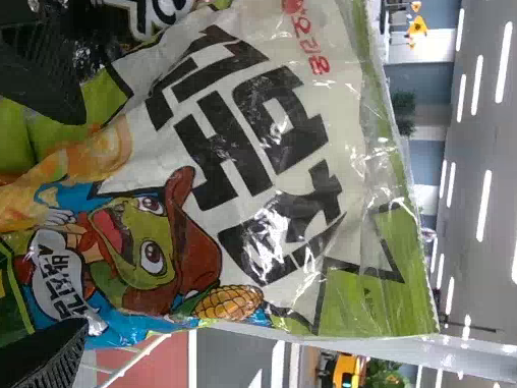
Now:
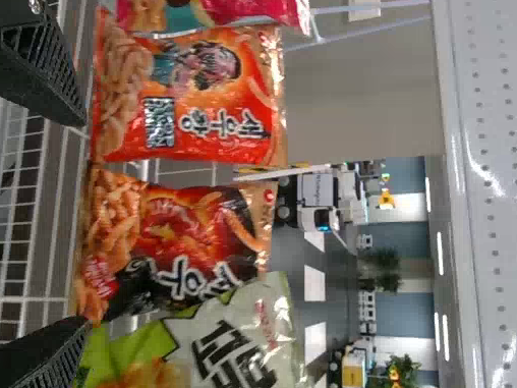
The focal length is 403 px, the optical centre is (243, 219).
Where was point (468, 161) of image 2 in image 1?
out of view
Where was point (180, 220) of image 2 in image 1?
out of view
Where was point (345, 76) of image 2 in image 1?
out of view
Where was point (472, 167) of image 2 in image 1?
out of view
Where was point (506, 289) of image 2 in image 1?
out of view
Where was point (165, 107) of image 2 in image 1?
out of view
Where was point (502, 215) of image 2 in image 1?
out of view
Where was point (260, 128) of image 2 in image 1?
out of view
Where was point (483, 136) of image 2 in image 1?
out of view
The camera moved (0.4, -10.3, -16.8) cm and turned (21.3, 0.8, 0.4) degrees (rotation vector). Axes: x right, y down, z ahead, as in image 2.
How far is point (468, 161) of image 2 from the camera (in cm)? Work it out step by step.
In image 1: out of view, so can't triangulate
Depth by eye ≈ 37.1 cm
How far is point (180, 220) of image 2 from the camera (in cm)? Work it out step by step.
In image 1: out of view, so can't triangulate
Depth by eye ≈ 37.8 cm
